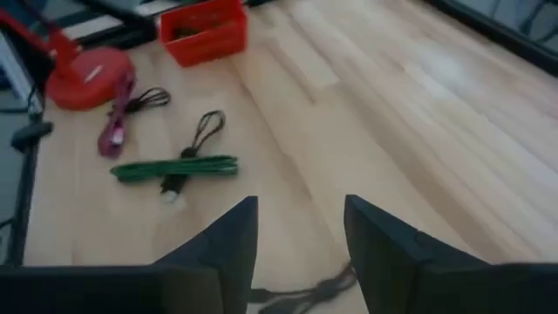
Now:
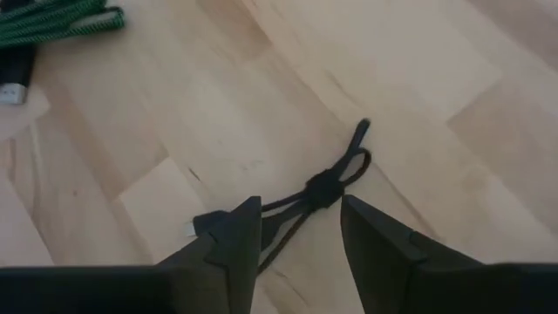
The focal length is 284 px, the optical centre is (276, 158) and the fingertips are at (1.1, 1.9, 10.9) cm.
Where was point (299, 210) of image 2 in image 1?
[309, 299]
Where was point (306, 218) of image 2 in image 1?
[313, 306]
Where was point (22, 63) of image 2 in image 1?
[180, 182]
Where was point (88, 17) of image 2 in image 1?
[222, 167]
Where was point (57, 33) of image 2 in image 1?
[204, 172]
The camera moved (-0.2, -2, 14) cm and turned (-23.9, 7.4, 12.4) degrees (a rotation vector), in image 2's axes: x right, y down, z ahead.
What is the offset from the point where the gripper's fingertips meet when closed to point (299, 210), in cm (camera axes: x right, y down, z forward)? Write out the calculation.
Same point in image 1: (309, 299)
Lens distortion: small
Corrected for the turn = (309, 299) rotated by (23.9, -7.4, -12.4) degrees = (285, 165)
Disparity in y = 165 - 210 = -45 px
Pixels from centre = 165 - 158 = 7 px
Depth = (focal length · move down - pixels from centre · move ahead) / disparity = (284 · (-2) - 7 · 14) / (-45) = (-568 - 98) / (-45) = -666 / (-45) = 14.8 cm
Right of the camera = (x - centre x) · depth / focal length = (299 - 276) · 14.8 / 284 = 1.2 cm
Down from the camera = (y - centre y) · depth / focal length = (210 - 158) · 14.8 / 284 = 2.7 cm
From the fingertips = (right, down, depth) - fingertips = (1.2, 2.7, 14.8) - (1.1, 1.9, 10.9) = (0.1, 0.8, 3.9) cm
Is that point where the fingertips would close? no
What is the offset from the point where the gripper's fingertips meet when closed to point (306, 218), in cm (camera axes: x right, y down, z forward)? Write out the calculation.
Same point in image 1: (313, 306)
Lens distortion: small
Corrected for the turn = (313, 306) rotated by (23.9, -7.4, -12.4) degrees = (289, 170)
Disparity in y = 170 - 218 = -48 px
Pixels from centre = 170 - 158 = 12 px
Depth = (focal length · move down - pixels from centre · move ahead) / disparity = (284 · (-2) - 12 · 14) / (-48) = (-568 - 168) / (-48) = -736 / (-48) = 15.3 cm
Right of the camera = (x - centre x) · depth / focal length = (306 - 276) · 15.3 / 284 = 1.6 cm
Down from the camera = (y - centre y) · depth / focal length = (218 - 158) · 15.3 / 284 = 3.2 cm
From the fingertips = (right, down, depth) - fingertips = (1.6, 3.2, 15.3) - (1.1, 1.9, 10.9) = (0.5, 1.3, 4.4) cm
Is that point where the fingertips would close? no
